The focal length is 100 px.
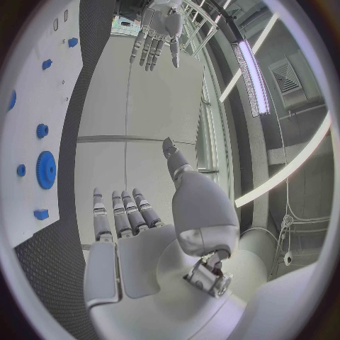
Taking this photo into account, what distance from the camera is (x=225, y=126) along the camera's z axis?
5.659 feet

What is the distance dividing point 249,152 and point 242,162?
0.742 ft

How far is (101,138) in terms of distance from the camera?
0.664m

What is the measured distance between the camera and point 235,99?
5.496 feet

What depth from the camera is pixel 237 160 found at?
1691mm

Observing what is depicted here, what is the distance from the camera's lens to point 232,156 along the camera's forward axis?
5.409 ft

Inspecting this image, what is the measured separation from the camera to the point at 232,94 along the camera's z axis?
5.634 ft

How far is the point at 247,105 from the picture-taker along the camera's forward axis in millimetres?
1480

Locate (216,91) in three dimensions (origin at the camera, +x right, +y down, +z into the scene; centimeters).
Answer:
(116.9, -148.3, 179.7)

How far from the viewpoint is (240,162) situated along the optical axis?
1.720m

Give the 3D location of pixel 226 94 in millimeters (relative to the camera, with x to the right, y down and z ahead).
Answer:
(1022, -1051, 1260)

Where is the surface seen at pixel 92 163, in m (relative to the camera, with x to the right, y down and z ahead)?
(-0.579, -0.043, 0.622)

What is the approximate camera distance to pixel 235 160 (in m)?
1.676
